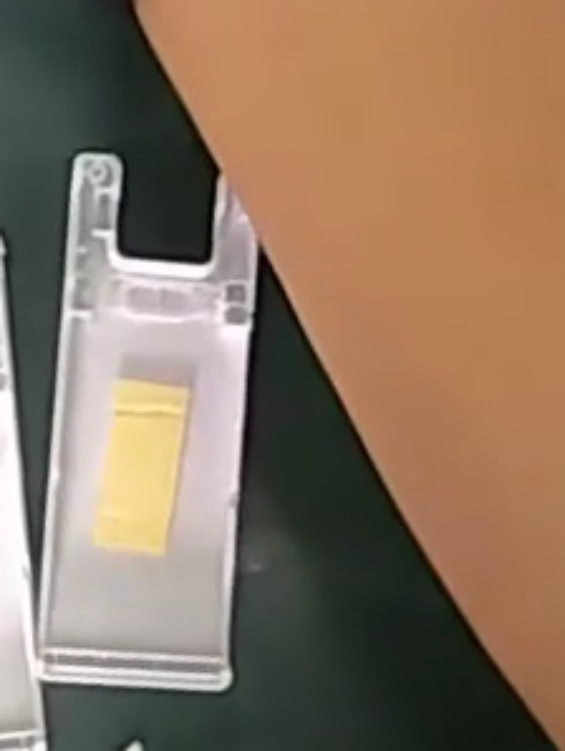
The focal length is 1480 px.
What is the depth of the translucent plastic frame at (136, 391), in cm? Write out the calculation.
Edges: (113, 152), (79, 683)
Physical size ≈ 10.7 cm
Apparent size = sqrt((113 - 79)^2 + (683 - 152)^2) = 532 px
Distance from the camera = focal length * physical size / apparent size = 1480 * 10.7 / 532 = 29.8 cm
